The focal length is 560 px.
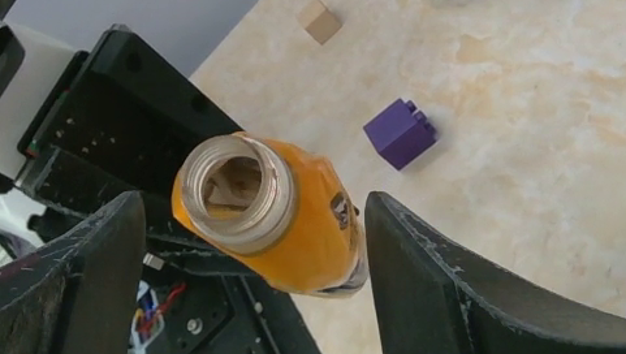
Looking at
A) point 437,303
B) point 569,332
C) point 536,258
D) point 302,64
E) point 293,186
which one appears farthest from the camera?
point 302,64

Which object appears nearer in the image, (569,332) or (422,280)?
(569,332)

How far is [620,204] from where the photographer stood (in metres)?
0.343

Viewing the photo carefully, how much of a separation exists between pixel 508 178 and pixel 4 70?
31.7 centimetres

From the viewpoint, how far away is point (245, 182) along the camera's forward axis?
170mm

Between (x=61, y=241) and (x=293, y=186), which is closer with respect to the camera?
(x=61, y=241)

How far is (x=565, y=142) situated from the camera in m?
0.379

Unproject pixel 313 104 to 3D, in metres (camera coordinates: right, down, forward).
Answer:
(-0.001, -0.071, 0.549)

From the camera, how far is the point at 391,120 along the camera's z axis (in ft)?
1.422

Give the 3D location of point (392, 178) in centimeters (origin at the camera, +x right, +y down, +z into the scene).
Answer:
(6.2, 0.1, 45.3)

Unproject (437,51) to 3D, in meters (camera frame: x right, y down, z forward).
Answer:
(0.106, -0.107, 0.480)

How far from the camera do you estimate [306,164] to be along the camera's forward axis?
0.603ft

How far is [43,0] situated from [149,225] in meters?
0.537

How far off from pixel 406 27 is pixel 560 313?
466 mm

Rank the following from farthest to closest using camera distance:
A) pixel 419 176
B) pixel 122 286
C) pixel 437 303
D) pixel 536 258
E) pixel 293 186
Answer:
pixel 419 176 > pixel 536 258 > pixel 293 186 > pixel 122 286 > pixel 437 303

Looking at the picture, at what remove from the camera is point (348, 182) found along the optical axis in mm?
478

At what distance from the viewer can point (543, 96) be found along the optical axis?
40.2cm

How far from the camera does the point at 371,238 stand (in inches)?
5.56

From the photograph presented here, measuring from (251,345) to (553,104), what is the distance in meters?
0.290

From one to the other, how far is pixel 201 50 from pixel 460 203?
479 mm

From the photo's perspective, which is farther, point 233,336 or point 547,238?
point 233,336

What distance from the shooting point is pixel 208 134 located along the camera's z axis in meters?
0.232

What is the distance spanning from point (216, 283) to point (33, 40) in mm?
338
